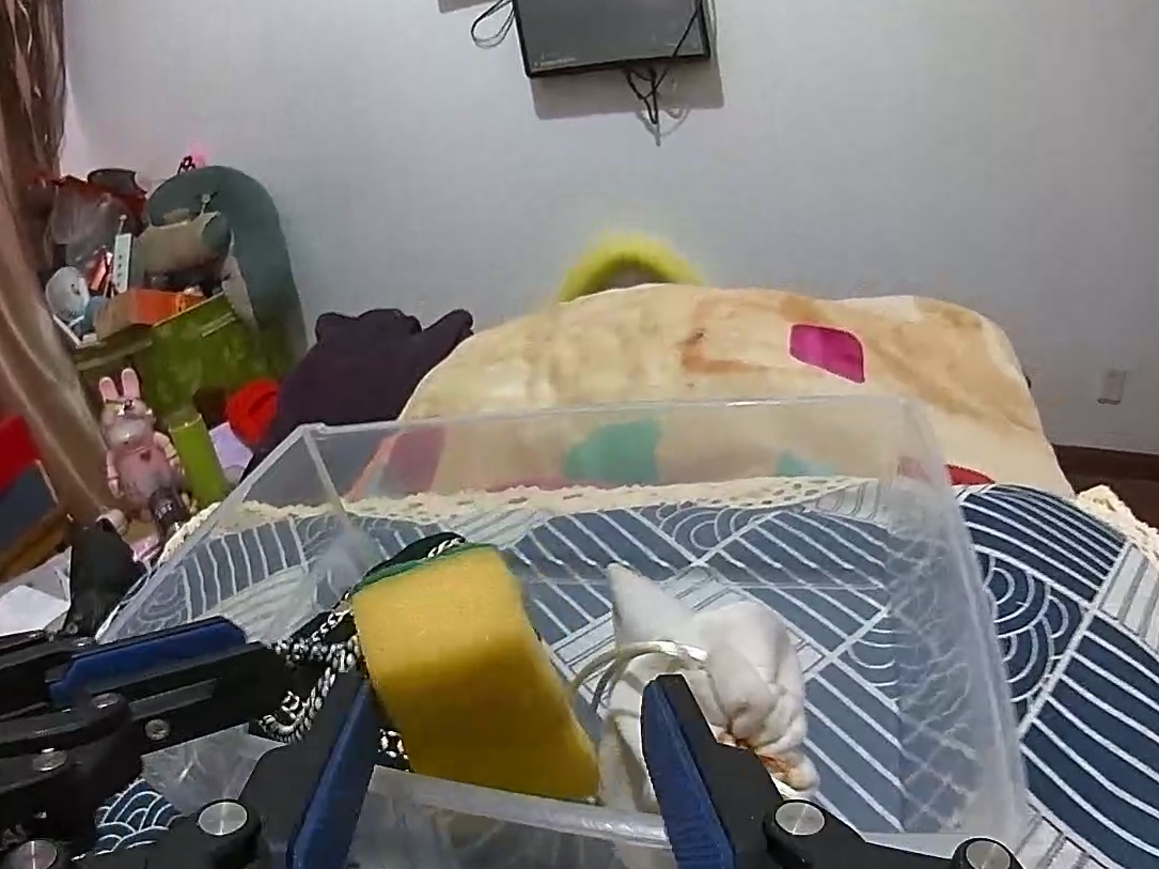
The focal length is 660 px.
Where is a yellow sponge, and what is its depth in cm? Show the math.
Pixel: (472, 694)
Endpoints: (395, 726), (547, 657)
Apparent size = sqrt((547 - 395)^2 + (726 - 657)^2) = 167 px
True size: about 3.2 cm
Depth = focal length * true size / apparent size = 660 * 3.2 / 167 = 12.6 cm
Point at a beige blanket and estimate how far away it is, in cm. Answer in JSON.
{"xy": [639, 342], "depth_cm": 68.5}
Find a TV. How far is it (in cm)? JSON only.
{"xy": [597, 4], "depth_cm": 101.5}
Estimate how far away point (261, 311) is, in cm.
156.9
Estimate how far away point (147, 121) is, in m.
1.482
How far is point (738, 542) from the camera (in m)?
0.265
